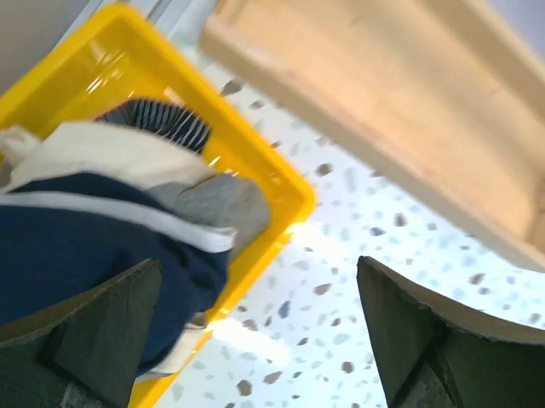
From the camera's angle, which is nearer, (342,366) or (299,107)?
(299,107)

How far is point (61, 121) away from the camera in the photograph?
296mm

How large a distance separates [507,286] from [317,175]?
37.7 cm

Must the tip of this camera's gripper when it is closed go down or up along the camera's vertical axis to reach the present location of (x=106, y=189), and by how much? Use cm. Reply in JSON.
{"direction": "up", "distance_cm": 3.8}

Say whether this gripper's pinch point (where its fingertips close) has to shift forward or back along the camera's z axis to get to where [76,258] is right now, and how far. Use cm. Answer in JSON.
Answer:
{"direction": "forward", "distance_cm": 7.5}

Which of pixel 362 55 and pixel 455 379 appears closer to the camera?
pixel 455 379

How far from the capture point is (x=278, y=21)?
366mm

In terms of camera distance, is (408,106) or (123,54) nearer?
(123,54)

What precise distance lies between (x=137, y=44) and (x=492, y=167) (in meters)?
0.490

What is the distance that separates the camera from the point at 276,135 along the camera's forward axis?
37.7cm

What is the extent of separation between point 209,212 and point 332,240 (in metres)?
0.184

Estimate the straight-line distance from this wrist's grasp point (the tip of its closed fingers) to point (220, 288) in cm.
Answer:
15.4

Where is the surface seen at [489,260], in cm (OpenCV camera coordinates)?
(32.2, 8.2, 50.1)

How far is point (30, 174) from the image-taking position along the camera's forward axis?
246 millimetres

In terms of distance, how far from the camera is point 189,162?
1.001 feet

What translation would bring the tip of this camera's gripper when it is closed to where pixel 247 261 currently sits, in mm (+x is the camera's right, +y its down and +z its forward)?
(-21, 28, 173)

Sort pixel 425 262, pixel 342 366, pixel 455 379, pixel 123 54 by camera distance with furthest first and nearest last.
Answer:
pixel 425 262 → pixel 342 366 → pixel 123 54 → pixel 455 379

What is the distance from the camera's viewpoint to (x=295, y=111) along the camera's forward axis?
0.372 meters

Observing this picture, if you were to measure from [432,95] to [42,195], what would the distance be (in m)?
0.451

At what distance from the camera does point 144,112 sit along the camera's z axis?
0.992ft

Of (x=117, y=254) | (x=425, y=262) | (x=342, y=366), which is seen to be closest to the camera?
(x=117, y=254)

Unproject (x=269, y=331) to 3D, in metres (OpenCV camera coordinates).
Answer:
(-0.010, 0.146, 0.386)

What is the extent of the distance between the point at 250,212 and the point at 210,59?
16.7 centimetres

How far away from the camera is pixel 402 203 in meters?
0.441

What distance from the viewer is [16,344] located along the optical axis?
2.53 inches

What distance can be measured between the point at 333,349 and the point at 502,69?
45.3 cm

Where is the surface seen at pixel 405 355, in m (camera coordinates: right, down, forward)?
(0.037, 0.043, 0.096)
